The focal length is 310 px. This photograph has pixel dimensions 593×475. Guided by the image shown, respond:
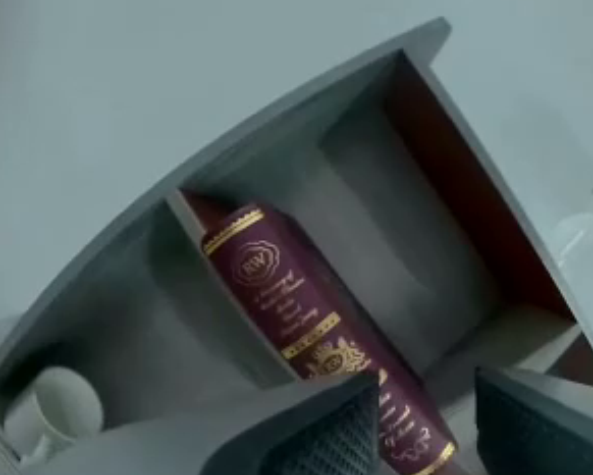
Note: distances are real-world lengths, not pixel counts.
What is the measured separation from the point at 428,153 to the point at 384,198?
3.09 inches

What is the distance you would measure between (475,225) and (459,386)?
0.181 m

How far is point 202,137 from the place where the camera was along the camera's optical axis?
389 mm

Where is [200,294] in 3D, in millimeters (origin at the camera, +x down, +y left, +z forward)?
(66, 114, 389)

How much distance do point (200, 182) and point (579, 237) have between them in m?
0.386

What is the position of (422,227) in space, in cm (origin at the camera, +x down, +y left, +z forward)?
(-1.1, -14.7, 34.7)

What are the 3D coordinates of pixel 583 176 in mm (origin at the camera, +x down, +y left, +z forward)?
(-92, -421, 318)

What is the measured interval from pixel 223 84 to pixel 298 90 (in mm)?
200

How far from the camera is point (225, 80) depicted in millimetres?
385

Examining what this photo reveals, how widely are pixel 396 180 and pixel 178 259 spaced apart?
27.6cm

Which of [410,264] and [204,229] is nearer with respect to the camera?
[204,229]

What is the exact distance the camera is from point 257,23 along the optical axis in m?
0.380

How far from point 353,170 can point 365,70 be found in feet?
0.454

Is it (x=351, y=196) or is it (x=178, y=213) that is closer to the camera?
(x=178, y=213)

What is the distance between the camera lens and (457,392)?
0.276m

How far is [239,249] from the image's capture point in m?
0.204

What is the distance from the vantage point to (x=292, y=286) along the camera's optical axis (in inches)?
7.89

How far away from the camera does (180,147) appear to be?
1.292 feet

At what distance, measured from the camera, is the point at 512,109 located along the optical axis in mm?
335

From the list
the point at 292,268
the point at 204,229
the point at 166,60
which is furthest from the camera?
the point at 166,60

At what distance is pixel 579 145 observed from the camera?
31.8 centimetres

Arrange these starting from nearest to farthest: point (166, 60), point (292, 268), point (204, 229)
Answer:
point (292, 268) < point (204, 229) < point (166, 60)
